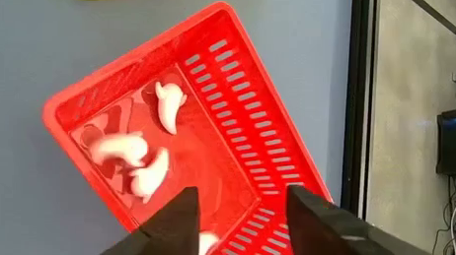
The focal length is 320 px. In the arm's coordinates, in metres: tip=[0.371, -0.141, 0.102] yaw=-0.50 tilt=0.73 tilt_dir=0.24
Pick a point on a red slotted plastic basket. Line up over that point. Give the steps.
Red slotted plastic basket: pixel (237, 151)
Where the gripper would land: (136, 197)
Offset right in the picture ≈ 0.074 m
Offset up in the picture ≈ 0.033 m
Picture right, in the arm's axes = (cos(yaw), sin(yaw)) = (cos(-0.50), sin(-0.50)) = (0.878, -0.479)
Picture up, in the arm's axes = (-sin(yaw), cos(yaw)) = (0.479, 0.878)
Move = offset right × picture right + offset up × picture up = 0.074 × (0.878, -0.479) + 0.033 × (0.479, 0.878) = (0.081, -0.006) m
Target = tip + move = (0.371, -0.141) + (0.081, -0.006) = (0.452, -0.147) m
Distance to move = √(0.081² + (-0.006)²) = 0.081 m
Lined up to begin with (within 0.02 m)? 0.081 ≥ 0.02, so no
